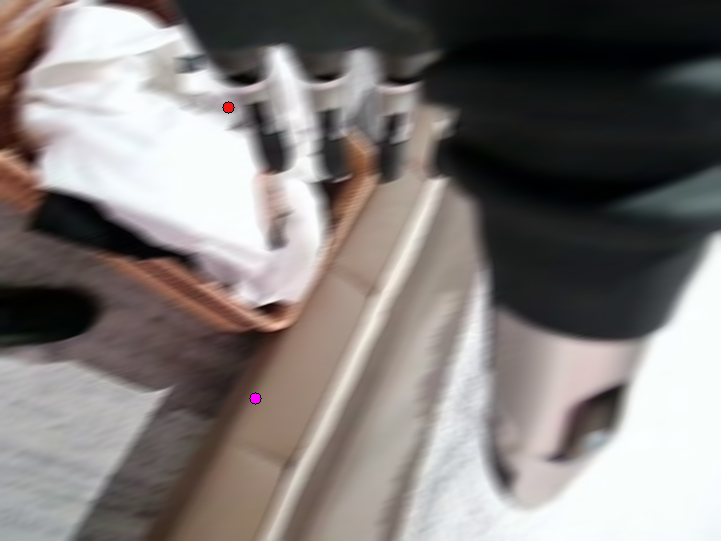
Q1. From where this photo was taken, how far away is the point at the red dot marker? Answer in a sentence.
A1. The camera is 48.7 cm from the point at the red dot marker.

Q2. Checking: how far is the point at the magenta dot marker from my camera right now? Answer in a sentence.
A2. The depth is 45.9 cm.

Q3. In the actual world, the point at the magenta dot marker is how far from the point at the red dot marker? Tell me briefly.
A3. Straight line: 35.4 cm.

